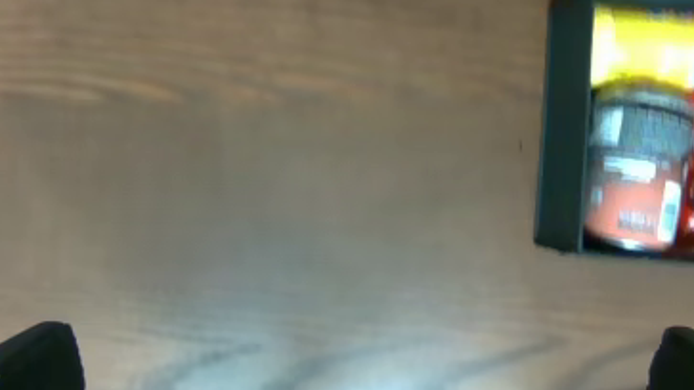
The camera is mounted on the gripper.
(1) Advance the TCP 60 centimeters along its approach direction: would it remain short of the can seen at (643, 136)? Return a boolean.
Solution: False
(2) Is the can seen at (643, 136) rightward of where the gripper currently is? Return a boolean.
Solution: True
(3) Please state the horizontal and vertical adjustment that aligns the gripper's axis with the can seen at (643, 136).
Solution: Right by 18.6 centimeters / down by 10.6 centimeters
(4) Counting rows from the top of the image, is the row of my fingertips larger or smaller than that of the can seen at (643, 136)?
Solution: Larger
